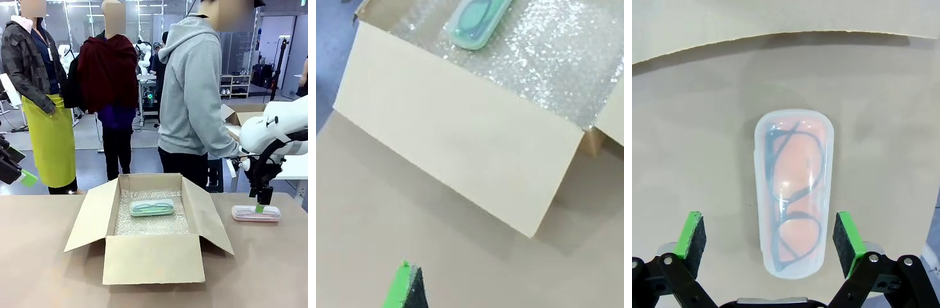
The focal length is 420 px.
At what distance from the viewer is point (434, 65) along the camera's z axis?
1.586ft

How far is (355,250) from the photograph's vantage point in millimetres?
561

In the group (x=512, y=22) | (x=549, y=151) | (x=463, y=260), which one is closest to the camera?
(x=549, y=151)

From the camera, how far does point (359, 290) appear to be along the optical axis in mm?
543

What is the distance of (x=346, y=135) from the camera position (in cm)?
62.1

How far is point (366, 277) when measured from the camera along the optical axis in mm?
545

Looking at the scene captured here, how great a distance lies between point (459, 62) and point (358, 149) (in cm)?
19.4

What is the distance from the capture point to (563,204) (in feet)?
1.587

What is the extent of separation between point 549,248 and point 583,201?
6.8 centimetres

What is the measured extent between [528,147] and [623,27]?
22.9 centimetres

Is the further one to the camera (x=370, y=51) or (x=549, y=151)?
(x=370, y=51)

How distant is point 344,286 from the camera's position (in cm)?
55.2

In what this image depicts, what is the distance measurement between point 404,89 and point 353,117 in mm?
97

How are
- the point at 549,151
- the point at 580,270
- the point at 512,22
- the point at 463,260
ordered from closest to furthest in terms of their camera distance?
1. the point at 549,151
2. the point at 580,270
3. the point at 463,260
4. the point at 512,22

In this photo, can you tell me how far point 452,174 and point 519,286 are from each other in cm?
15.3

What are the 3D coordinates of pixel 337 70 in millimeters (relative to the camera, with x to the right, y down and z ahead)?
(-638, -391, 1908)

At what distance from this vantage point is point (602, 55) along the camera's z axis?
1.668 ft

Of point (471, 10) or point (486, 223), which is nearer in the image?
point (486, 223)

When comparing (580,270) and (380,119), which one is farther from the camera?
(380,119)

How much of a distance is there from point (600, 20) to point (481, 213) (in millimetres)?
301

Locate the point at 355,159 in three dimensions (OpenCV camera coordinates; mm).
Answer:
(-169, 8, 603)

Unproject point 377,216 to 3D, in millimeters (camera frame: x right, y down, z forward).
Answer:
(-128, 85, 564)

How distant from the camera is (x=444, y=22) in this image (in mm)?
613
